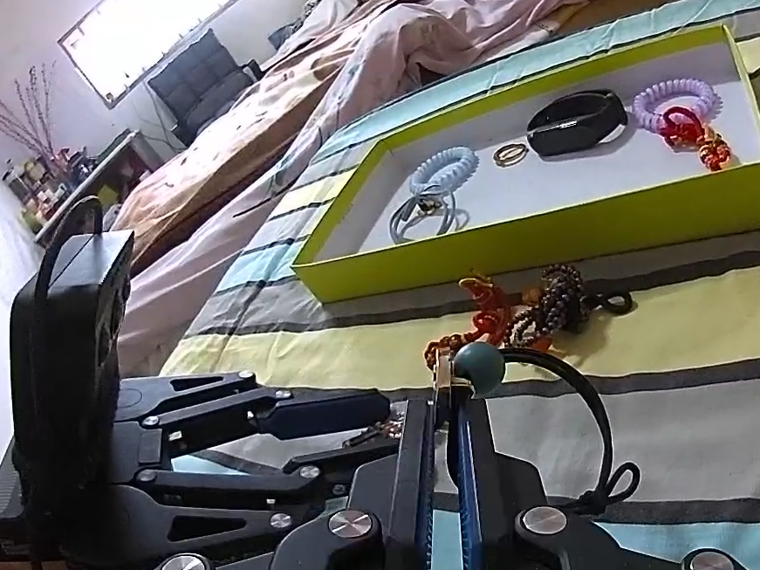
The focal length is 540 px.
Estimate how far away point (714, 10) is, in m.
0.348
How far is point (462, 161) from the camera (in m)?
0.365
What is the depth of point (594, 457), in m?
0.174
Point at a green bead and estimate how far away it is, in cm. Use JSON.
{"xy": [479, 364], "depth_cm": 13.0}
